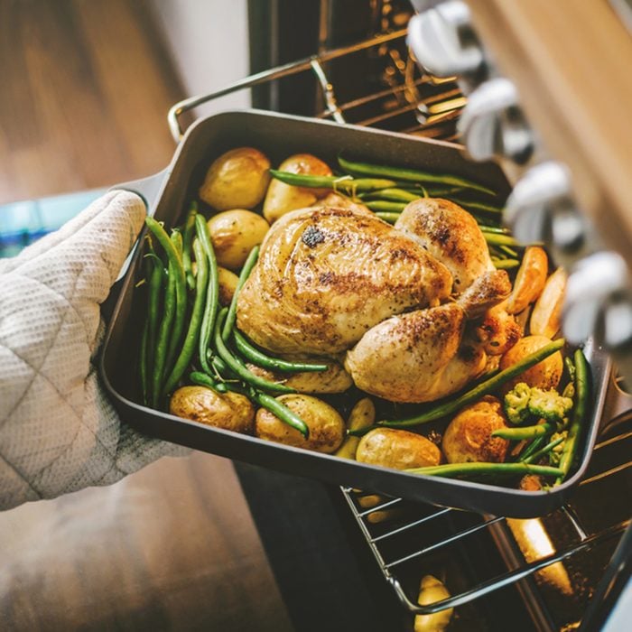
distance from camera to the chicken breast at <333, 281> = 67.5cm
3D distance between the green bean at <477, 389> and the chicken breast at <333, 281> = 12.5cm
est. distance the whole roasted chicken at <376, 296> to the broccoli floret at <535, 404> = 12.9cm
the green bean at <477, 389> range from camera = 69.6cm
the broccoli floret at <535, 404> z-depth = 67.7cm
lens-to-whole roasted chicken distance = 66.7cm
